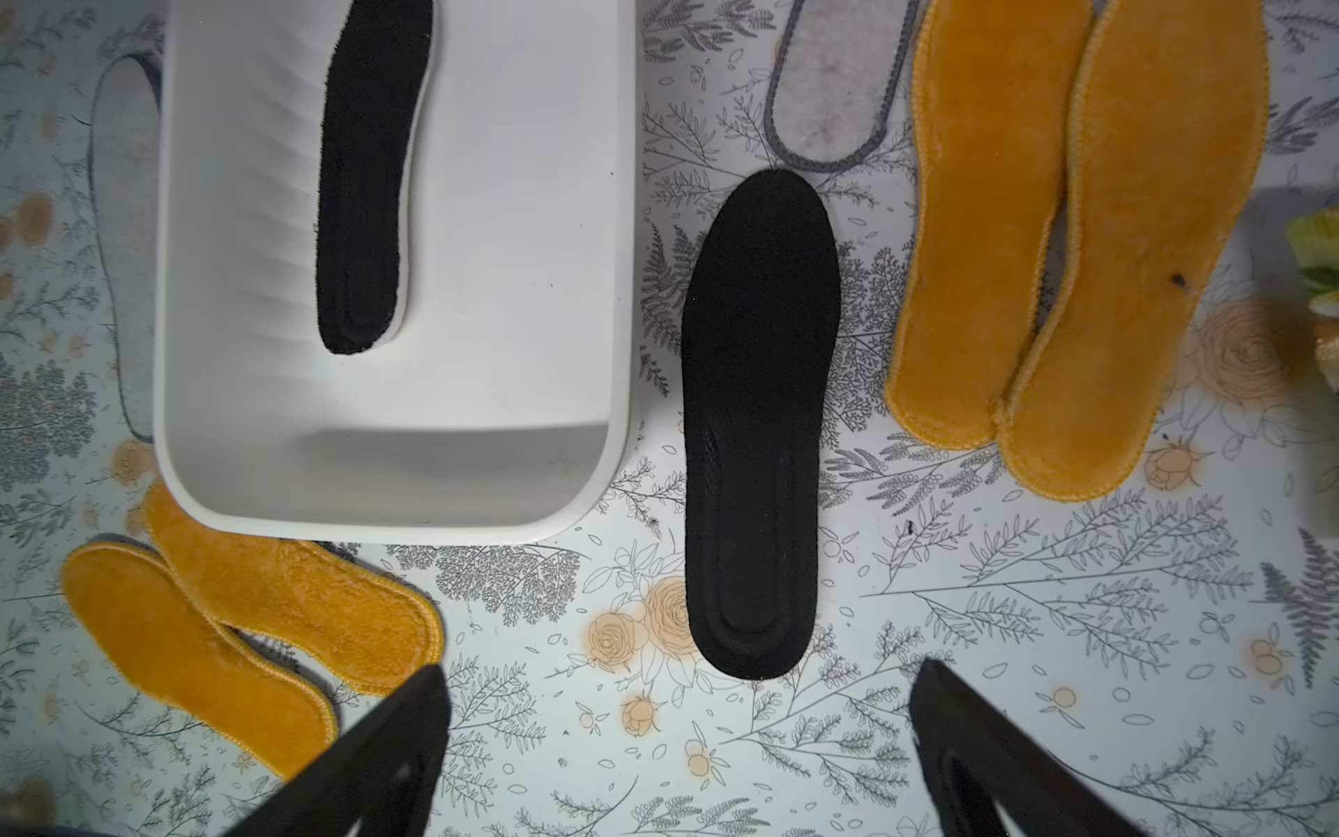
For the black insole located at (764, 289), the width is 6.7cm.
The black insole located at (764, 289) has a depth from the camera of 23.7cm.
